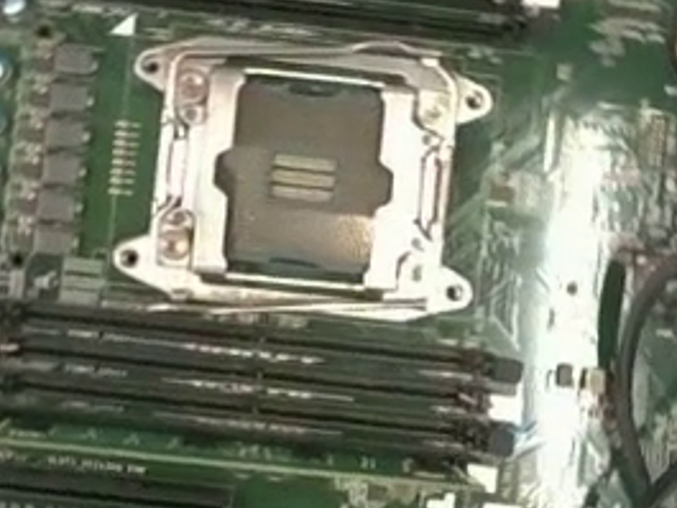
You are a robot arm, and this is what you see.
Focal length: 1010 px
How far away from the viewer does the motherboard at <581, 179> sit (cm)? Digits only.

30.1

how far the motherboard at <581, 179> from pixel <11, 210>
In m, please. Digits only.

0.167

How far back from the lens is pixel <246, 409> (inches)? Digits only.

11.5

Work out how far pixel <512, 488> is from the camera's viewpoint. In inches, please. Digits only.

11.8

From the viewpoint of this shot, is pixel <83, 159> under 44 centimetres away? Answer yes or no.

yes

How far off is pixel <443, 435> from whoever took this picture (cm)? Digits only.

29.5

